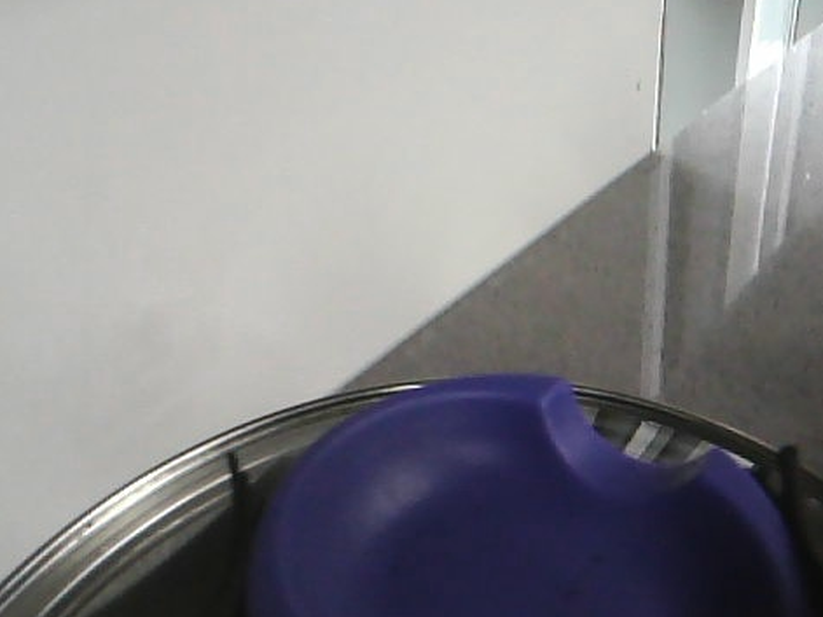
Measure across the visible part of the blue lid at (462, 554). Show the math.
Physical size ≈ 6.1 cm
Edge pixels: (254, 554), (795, 554)
Apparent size = 795 - 254 = 541 px
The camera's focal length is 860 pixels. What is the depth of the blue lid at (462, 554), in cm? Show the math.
Depth = focal length · physical size / apparent size = 860 · 6.1 / 541 = 9.7 cm
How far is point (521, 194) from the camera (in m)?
0.599
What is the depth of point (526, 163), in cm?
59.2
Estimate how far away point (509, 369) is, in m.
0.495
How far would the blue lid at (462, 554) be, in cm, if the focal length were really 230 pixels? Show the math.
Depth = focal length · physical size / apparent size = 230 · 6.1 / 541 = 2.6 cm
